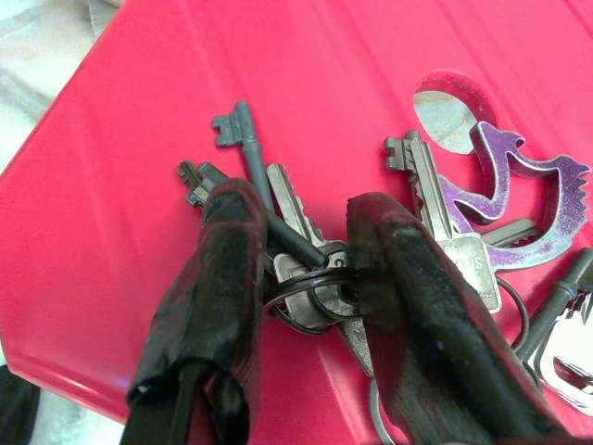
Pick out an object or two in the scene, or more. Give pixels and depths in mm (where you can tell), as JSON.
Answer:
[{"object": "purple bird-shaped fob", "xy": [518, 195], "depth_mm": 129}, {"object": "seat", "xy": [448, 112]}, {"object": "dark split ring", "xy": [315, 278]}]

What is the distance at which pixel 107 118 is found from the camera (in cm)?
12.3

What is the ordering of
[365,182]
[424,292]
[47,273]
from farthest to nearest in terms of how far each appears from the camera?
1. [365,182]
2. [47,273]
3. [424,292]

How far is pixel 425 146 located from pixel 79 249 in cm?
10.9

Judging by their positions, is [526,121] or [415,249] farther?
[526,121]

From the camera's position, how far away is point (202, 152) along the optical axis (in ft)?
0.40

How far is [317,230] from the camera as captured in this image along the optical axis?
0.11 meters

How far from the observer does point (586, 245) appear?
12.2cm

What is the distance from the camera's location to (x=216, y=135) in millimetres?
125

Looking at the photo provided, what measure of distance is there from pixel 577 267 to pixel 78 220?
15.0cm

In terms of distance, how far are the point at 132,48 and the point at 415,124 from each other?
0.10 m

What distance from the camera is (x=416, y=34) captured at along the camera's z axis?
5.92 inches

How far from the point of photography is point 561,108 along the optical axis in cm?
14.5

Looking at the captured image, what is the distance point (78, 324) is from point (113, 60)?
89 mm

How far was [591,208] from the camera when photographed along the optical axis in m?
0.13

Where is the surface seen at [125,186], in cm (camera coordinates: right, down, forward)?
(-5.2, -0.8, 11.5)

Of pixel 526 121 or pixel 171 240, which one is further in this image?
pixel 526 121

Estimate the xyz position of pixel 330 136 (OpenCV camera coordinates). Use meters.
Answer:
(0.012, -0.027, 0.130)
